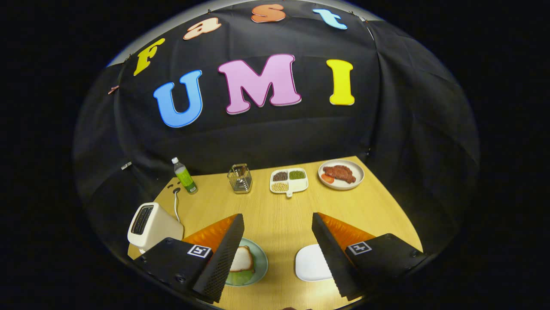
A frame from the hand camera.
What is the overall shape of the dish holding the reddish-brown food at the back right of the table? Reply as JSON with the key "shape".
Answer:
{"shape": "round"}
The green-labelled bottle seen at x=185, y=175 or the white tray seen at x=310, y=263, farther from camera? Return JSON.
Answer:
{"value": "green-labelled bottle"}
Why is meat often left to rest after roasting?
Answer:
So it keeps more of its juices
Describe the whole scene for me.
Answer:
A light wooden table stands in front of a black curtain decorated with large colourful letters. On the table are a toaster, a bottle, a clear container, a divided dish, and plates with food. Two orange and black gripper fingers reach in from the bottom of the view.
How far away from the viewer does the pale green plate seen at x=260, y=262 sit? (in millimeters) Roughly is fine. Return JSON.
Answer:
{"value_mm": 273}
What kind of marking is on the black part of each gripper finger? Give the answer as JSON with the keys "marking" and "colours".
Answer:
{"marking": "square tag with a blocky pattern", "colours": ["black", "white"]}
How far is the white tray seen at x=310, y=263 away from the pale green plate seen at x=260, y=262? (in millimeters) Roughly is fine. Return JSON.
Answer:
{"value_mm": 130}
